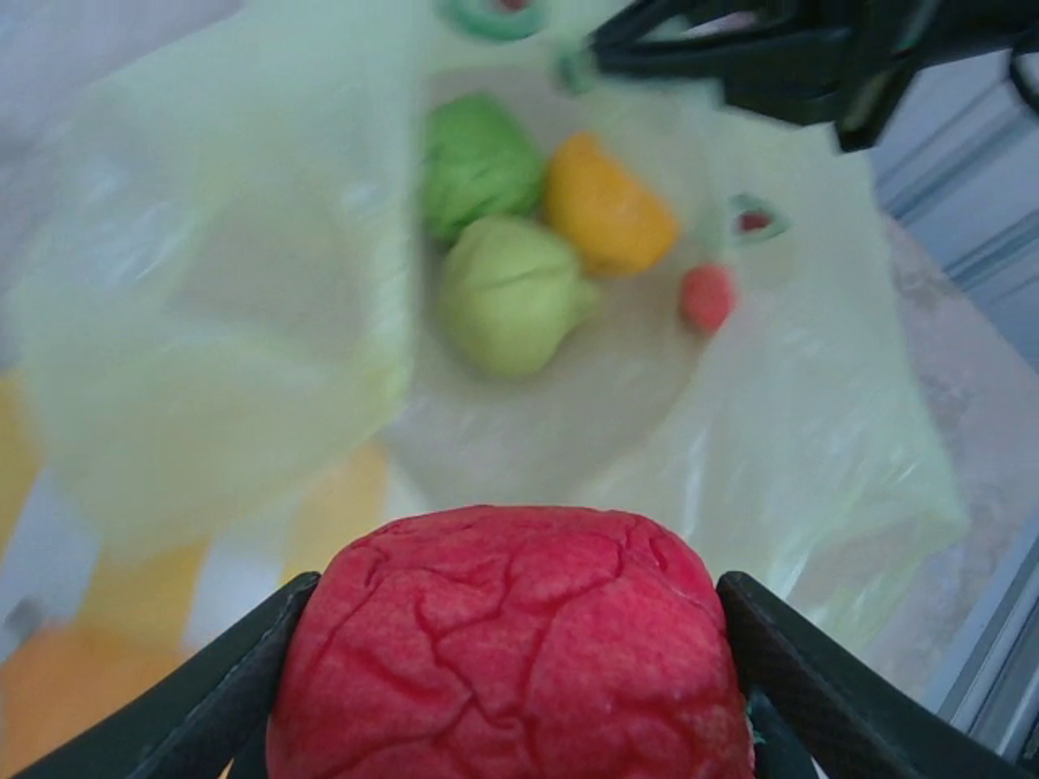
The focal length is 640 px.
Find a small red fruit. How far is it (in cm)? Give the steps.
Location: (708, 299)
Endpoints: (683, 285), (731, 309)
Apparent span = √((731 - 683)² + (309 - 285)²) = 54 px
Physical span ≈ 3.2 cm
Distance from the camera = focal length × physical span / apparent span = 640 × 3.2 / 54 = 37.9 cm
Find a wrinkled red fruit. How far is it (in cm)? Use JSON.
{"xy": [512, 666], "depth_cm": 7.1}
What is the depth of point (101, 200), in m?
0.293
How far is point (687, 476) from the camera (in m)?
0.329
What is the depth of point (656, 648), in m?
0.074
